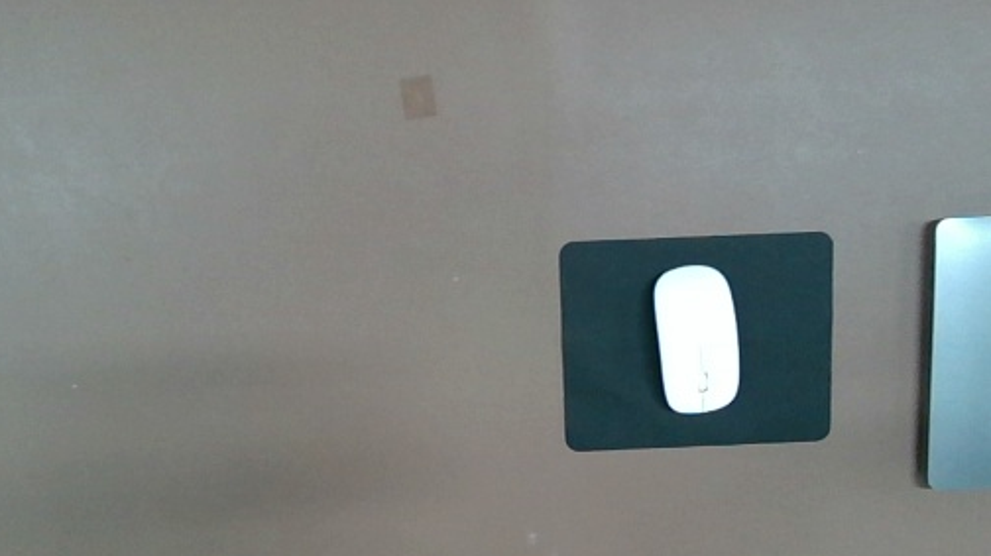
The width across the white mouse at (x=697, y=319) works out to 2.3 inches.
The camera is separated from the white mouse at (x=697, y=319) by 22.6 inches.
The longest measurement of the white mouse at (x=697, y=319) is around 4.5 inches.
